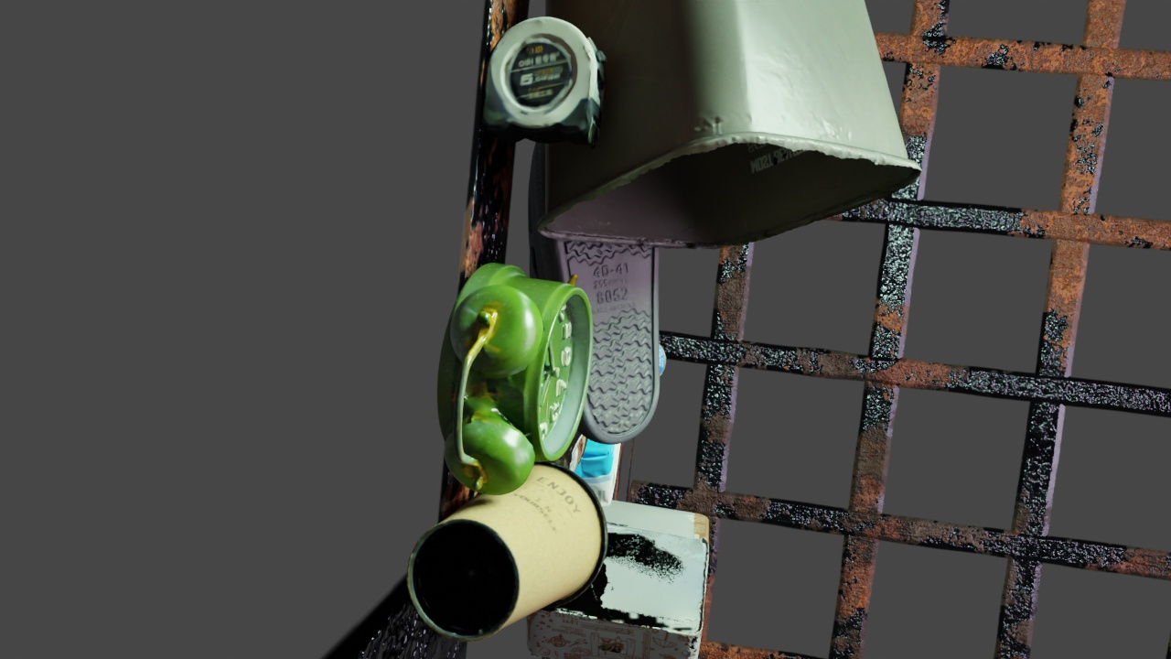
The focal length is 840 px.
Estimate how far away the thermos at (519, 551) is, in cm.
48.4
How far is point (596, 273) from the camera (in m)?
0.604
